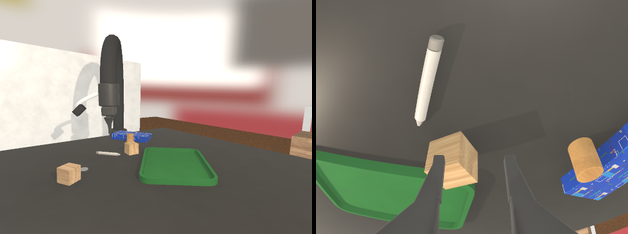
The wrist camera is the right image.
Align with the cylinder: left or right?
For the cylinder, it's right.
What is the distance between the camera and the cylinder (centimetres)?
Approximately 18.3 cm.
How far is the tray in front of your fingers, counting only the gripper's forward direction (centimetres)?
That'd be 7.5 cm.
